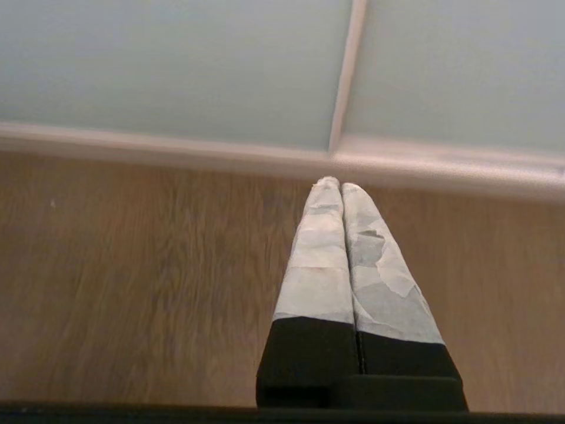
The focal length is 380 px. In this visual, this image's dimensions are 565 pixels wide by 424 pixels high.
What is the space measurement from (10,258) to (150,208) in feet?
0.880

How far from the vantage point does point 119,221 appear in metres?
0.760

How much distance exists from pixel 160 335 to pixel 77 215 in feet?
0.971

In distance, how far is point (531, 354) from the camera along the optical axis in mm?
664

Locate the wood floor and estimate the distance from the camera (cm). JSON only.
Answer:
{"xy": [100, 282], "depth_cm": 71.4}

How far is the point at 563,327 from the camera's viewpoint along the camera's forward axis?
0.680 meters

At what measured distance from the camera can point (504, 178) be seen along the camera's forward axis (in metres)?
0.707

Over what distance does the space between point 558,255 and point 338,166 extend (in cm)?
48.2

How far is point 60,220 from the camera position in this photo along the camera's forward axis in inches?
29.99

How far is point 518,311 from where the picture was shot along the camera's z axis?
0.690 metres

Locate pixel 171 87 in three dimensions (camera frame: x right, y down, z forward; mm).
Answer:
(-172, -194, 599)

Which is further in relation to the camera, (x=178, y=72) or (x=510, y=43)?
(x=178, y=72)

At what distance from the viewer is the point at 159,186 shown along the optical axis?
788 mm

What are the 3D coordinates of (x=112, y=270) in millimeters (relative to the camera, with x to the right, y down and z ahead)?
(-317, 110, 723)

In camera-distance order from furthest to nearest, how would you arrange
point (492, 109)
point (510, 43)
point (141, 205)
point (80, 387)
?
point (141, 205) → point (80, 387) → point (492, 109) → point (510, 43)

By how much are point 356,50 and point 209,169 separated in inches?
16.47

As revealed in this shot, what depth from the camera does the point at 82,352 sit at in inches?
26.28
